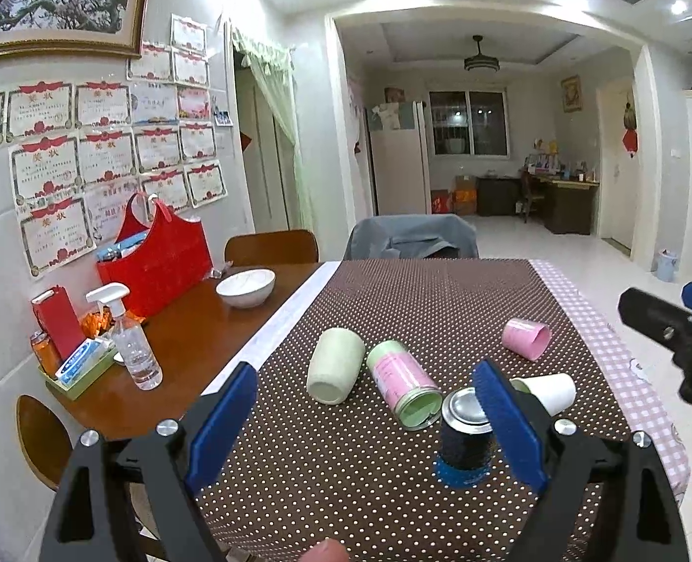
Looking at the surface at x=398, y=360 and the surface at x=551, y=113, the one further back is the surface at x=551, y=113.
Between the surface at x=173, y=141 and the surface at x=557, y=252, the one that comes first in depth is the surface at x=173, y=141.
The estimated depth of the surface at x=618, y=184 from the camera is 2.55m.
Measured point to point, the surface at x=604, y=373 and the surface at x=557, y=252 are 3.04m apart.
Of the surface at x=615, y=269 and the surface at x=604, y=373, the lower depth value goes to the surface at x=604, y=373.
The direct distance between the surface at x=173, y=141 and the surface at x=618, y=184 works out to 4.47m.
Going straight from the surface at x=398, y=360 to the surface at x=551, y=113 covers 5.57m.
